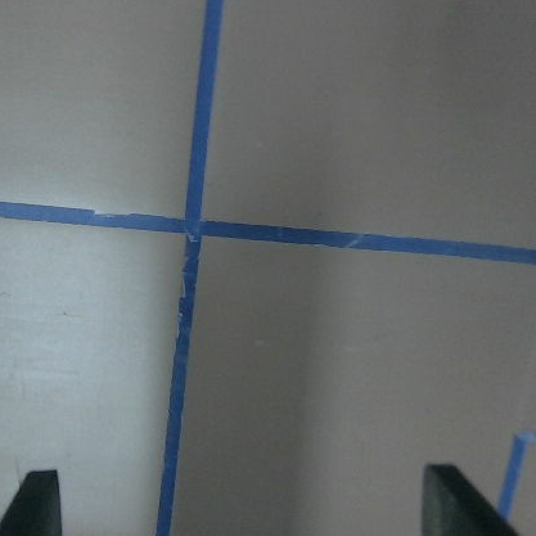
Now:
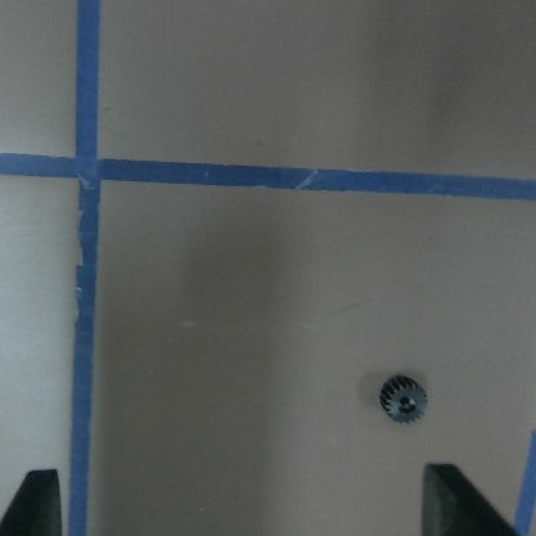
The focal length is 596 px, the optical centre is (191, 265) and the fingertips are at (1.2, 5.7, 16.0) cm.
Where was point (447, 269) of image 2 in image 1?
[454, 311]
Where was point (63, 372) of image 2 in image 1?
[164, 375]
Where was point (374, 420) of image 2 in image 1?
[391, 422]
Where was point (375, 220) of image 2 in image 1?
[403, 273]
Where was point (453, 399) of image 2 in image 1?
[453, 408]
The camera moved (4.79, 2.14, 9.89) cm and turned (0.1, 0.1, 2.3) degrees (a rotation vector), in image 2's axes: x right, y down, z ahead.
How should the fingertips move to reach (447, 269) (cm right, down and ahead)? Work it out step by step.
In image 1: (454, 311)
Lens distortion: small
Without the rotation = (454, 311) rotated by (-0.1, -0.1, -2.3) degrees = (454, 301)
Parallax in y = 301 - 269 = 32 px
Pixels from centre = 301 - 265 = 36 px
Depth = (focal length * move down - pixels from centre * move ahead) / parallax = (596 * 2.14 - 36 * 9.89) / 32 = (1275.44 - 356.04) / 32 = 919.4 / 32 = 28.7 cm
Right of the camera = (x - centre x) * depth / focal length = (447 - 191) * 28.7 / 596 = 12.3 cm
Down from the camera = (y - centre y) * depth / focal length = (269 - 265) * 28.7 / 596 = 0.2 cm
Offset = (right, down, depth) - fingertips = (12.3, 0.2, 28.7) - (1.2, 5.7, 16.0) = (11.1, -5.5, 12.7) cm
Between the fingers? no
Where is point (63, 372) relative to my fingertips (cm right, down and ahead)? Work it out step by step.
In image 1: (164, 375)
Lens distortion: small
Without the rotation = (164, 375) rotated by (-0.1, -0.1, -2.3) degrees = (167, 377)
Parallax in x = 167 - 63 = 104 px
Pixels from centre = 167 - 191 = -24 px
Depth = (focal length * move right - pixels from centre * move ahead) / parallax = (596 * 4.79 - (-24) * 9.89) / 104 = (2854.84 - (-237.36)) / 104 = 3092.2 / 104 = 29.7 cm
Right of the camera = (x - centre x) * depth / focal length = (63 - 191) * 29.7 / 596 = -6.4 cm
Down from the camera = (y - centre y) * depth / focal length = (372 - 265) * 29.7 / 596 = 5.3 cm
Offset = (right, down, depth) - fingertips = (-6.4, 5.3, 29.7) - (1.2, 5.7, 16.0) = (-7.6, -0.4, 13.7) cm
Between the fingers? no
